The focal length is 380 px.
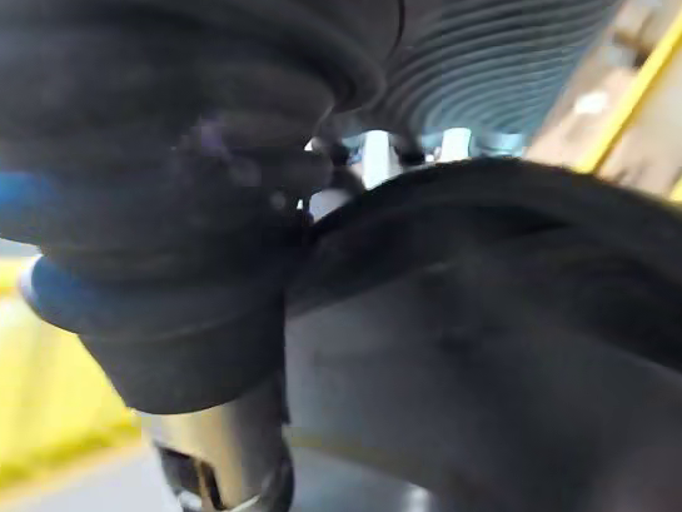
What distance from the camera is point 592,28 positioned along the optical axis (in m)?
0.079

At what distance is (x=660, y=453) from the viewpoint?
9.2cm

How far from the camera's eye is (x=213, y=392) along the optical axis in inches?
2.89

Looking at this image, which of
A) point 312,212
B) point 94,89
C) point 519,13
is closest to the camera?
point 94,89

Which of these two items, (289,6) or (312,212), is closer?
(289,6)

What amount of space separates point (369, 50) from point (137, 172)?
42 mm

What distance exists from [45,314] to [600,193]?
0.107 m

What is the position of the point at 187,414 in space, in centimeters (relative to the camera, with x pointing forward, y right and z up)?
(7.4, -3.0, -3.2)

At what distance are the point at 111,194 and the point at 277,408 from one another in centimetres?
5.5

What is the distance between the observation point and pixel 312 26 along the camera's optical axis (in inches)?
2.16

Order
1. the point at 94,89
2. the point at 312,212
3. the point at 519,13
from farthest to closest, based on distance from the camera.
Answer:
1. the point at 312,212
2. the point at 519,13
3. the point at 94,89

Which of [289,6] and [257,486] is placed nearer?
[289,6]

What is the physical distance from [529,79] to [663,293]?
2.13 inches

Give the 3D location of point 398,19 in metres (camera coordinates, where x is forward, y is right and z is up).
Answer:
(0.068, 0.010, 0.041)

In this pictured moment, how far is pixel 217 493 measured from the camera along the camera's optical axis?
0.276ft

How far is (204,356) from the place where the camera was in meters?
0.071

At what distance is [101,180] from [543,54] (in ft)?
0.284

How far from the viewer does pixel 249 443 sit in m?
0.080

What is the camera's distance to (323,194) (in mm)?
114

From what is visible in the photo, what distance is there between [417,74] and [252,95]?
0.140ft

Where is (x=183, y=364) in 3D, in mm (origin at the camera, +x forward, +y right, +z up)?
(70, -29, -20)

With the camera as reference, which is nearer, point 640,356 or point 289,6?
point 289,6

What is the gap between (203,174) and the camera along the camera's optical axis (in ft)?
0.202
